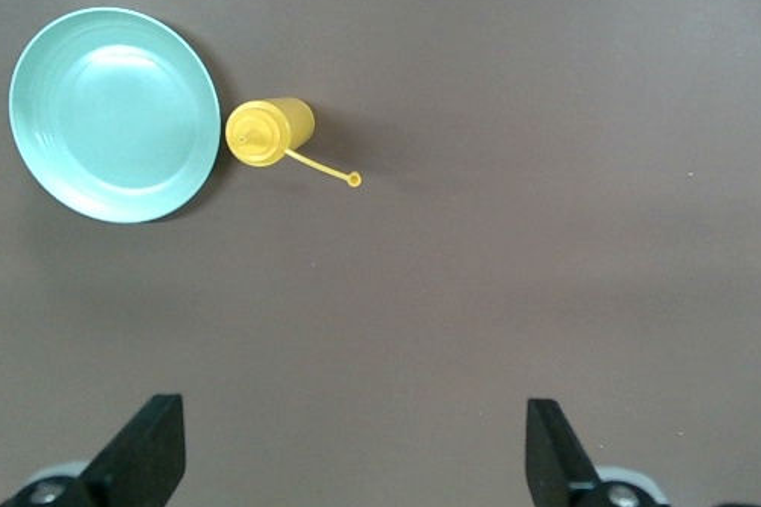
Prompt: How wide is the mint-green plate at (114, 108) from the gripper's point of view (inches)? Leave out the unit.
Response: 7.7

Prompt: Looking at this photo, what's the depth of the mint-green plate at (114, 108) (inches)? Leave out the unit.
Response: 21.9

